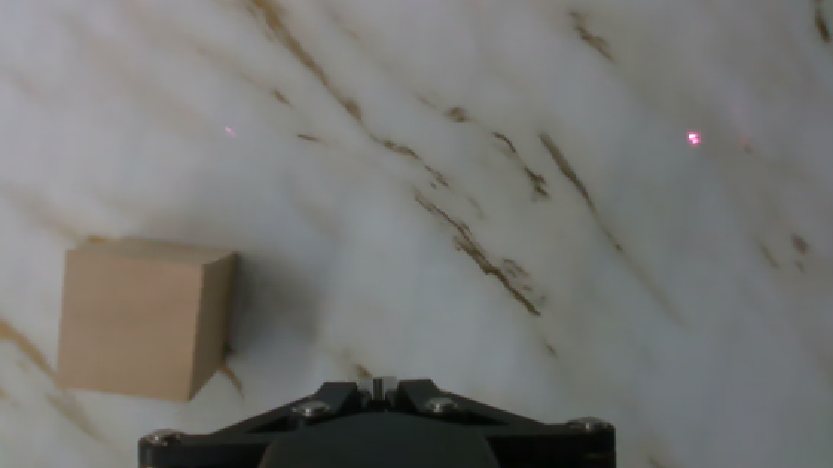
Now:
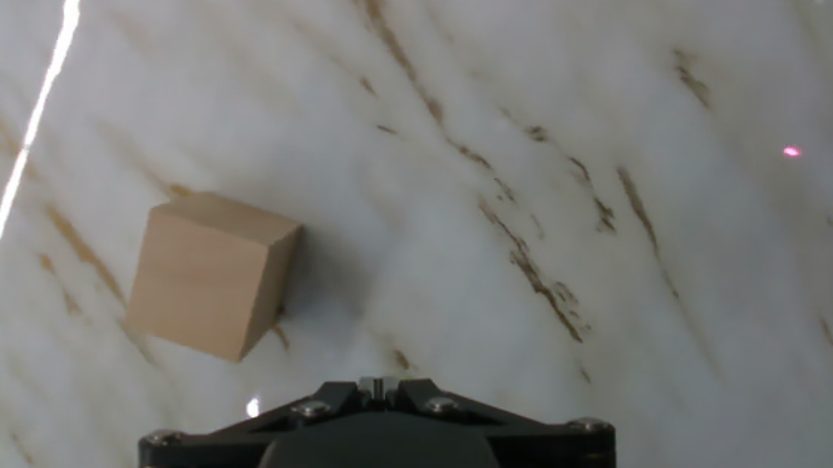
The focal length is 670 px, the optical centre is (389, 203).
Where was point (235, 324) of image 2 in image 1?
[179, 359]
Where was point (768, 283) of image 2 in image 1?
[704, 220]
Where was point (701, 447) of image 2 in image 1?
[680, 400]
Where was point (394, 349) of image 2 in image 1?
[355, 364]
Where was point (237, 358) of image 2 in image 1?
[186, 398]
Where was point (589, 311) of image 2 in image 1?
[543, 282]
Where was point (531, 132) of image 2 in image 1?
[451, 115]
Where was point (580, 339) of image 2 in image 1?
[538, 312]
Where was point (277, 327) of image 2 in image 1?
[225, 367]
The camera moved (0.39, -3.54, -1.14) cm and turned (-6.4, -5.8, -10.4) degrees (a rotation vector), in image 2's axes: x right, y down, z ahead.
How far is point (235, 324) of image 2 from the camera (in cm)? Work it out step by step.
Match in image 1: (179, 359)
Lens distortion: small
Corrected for the turn = (179, 359) rotated by (6.4, 5.8, 10.4) degrees = (237, 247)
Disparity in y = 247 − 324 = -77 px
Pixels from centre = 247 − 203 = 44 px
Depth = (focal length × move down − pixels from centre × move ahead) / disparity = (670 × (-3.54) − 44 × (-1.14)) / (-77) = (-2371.8 − (-50.16)) / (-77) = -2321.64 / (-77) = 30.2 cm
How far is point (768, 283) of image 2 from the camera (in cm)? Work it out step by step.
Match in image 1: (704, 220)
Lens distortion: small
Corrected for the turn = (704, 220) rotated by (6.4, 5.8, 10.4) degrees = (788, 210)
Disparity in y = 210 − 283 = -73 px
Pixels from centre = 210 − 203 = 7 px
Depth = (focal length × move down − pixels from centre × move ahead) / disparity = (670 × (-3.54) − 7 × (-1.14)) / (-73) = (-2371.8 − (-7.98)) / (-73) = -2363.82 / (-73) = 32.4 cm
